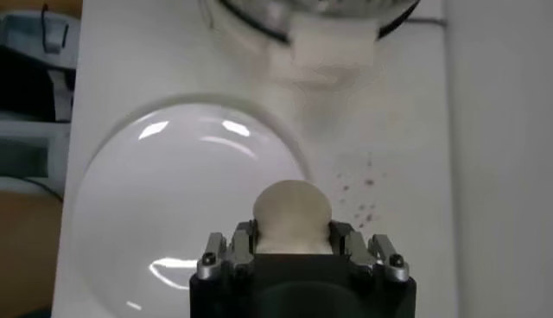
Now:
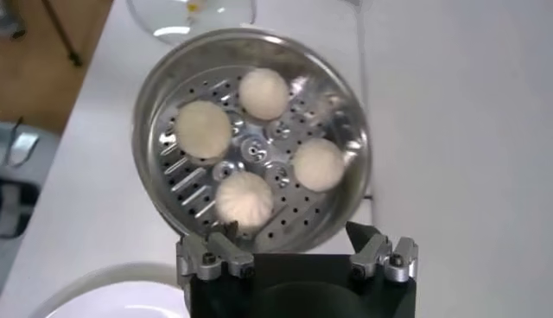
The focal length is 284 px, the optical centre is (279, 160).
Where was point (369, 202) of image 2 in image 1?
[442, 30]
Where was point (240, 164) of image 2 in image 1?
out of view
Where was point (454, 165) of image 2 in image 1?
out of view
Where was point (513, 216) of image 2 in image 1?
out of view
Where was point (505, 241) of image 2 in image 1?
out of view
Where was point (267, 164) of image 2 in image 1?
out of view
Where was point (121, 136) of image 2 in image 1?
out of view
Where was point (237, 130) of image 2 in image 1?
out of view
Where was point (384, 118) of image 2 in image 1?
out of view
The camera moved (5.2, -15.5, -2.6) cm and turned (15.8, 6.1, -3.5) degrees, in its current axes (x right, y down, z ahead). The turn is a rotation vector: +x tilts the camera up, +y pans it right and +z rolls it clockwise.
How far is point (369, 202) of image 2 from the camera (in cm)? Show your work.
Match in image 1: (442, 30)
Lens distortion: small
Corrected for the turn = (442, 30) rotated by (-15.8, -6.1, 3.5) degrees = (398, 128)
Shift in y = 128 - 202 = -74 px
Pixels from centre = 128 - 160 = -32 px
Depth = (focal length · move down - pixels from centre · move ahead) / shift = (284 · (-15.5) - (-32) · (-2.6)) / (-74) = (-4402 - 83.2) / (-74) = -4485.2 / (-74) = 60.6 cm
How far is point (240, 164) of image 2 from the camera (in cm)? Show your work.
Match in image 1: out of view, so can't triangulate
Estimated depth ≈ 39.6 cm
